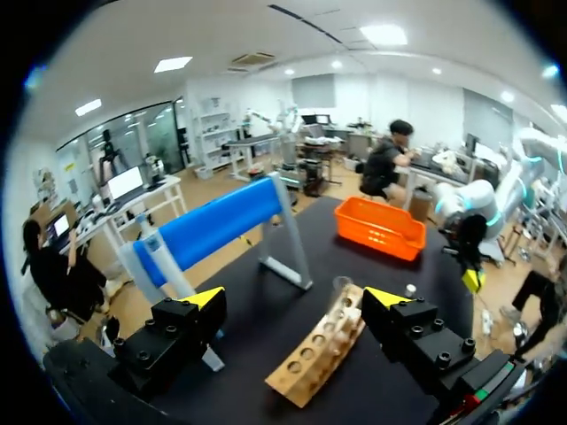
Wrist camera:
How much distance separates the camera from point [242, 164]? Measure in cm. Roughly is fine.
~451 centimetres
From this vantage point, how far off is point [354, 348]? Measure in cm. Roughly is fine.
~30 centimetres
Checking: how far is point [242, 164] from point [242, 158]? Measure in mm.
~376 millimetres
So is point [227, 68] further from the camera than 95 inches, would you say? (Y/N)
Y
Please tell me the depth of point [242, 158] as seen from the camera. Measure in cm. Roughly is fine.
~478 centimetres
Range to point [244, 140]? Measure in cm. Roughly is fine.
~330 centimetres
